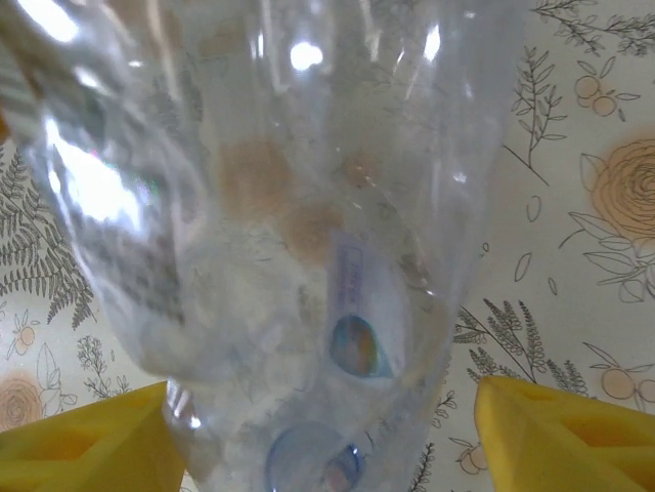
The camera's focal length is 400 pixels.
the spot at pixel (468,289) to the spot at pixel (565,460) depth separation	11 cm
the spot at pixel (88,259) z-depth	23 cm
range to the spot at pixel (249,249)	20 cm
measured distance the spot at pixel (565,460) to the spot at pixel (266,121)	18 cm
